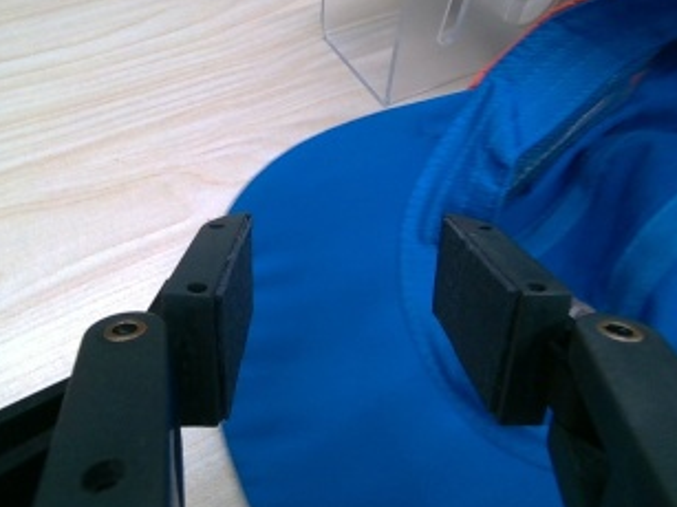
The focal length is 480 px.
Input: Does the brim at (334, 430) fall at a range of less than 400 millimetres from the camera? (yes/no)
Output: yes
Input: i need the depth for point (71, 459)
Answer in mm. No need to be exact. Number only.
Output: 51
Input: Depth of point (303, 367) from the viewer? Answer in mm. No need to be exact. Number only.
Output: 159
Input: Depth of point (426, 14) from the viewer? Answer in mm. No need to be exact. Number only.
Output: 199
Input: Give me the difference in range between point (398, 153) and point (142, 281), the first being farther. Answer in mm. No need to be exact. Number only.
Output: 37
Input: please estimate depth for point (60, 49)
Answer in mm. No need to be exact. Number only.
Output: 243
